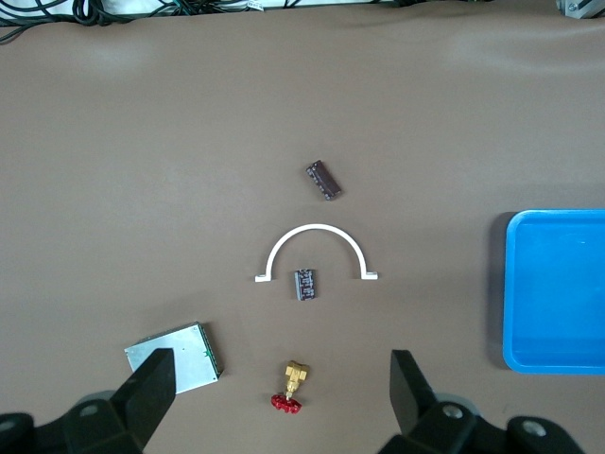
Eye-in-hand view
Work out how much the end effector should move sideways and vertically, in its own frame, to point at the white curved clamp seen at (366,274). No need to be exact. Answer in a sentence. The in-plane displacement from the gripper axis to the white curved clamp seen at (366,274) amounts to 0.11 m right and 0.05 m down.
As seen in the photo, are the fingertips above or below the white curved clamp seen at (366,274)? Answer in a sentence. In the photo, the fingertips are below the white curved clamp seen at (366,274).
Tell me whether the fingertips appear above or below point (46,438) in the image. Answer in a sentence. In the image, the fingertips are above point (46,438).
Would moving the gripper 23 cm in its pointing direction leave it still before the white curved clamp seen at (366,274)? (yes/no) Yes
